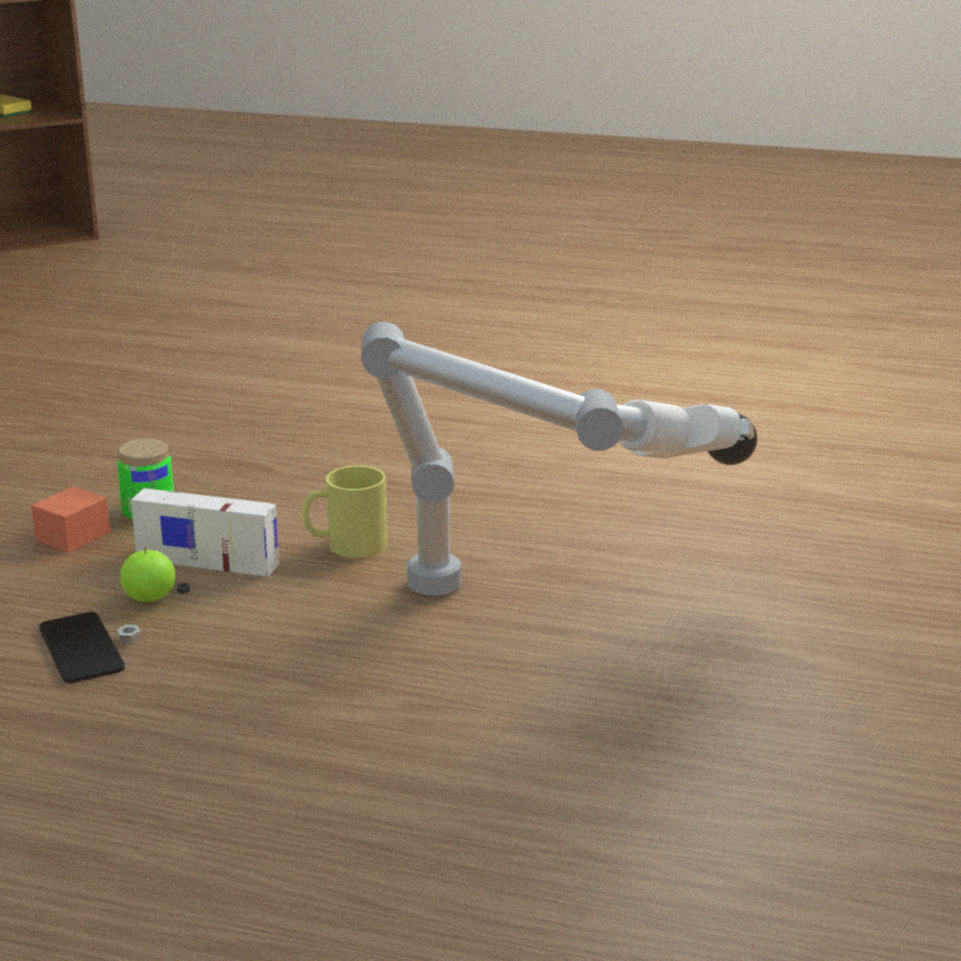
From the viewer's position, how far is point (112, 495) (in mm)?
2451

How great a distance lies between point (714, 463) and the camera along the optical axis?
2.551 metres

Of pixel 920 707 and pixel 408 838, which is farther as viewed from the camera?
pixel 920 707

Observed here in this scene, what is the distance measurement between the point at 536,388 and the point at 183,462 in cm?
82.3

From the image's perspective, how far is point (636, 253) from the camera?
3.592 meters

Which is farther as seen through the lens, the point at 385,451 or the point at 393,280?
the point at 393,280

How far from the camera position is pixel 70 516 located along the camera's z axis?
2.264 m

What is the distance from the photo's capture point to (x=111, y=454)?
2.592 m

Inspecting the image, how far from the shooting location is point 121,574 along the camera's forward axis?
2.129 meters

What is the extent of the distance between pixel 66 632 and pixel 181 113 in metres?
3.180

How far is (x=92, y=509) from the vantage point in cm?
229.6

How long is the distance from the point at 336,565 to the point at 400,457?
0.374 m

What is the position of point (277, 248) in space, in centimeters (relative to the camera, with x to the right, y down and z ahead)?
(-45.0, -51.4, 363.3)

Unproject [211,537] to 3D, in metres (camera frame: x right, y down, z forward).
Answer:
(-0.362, 0.077, 2.209)

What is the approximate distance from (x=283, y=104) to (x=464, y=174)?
925mm

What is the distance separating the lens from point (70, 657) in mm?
2002

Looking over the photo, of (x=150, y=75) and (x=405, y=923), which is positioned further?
(x=150, y=75)

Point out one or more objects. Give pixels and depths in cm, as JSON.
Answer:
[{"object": "box", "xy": [208, 530], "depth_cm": 220.7}, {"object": "jar", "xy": [142, 470], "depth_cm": 232.9}]
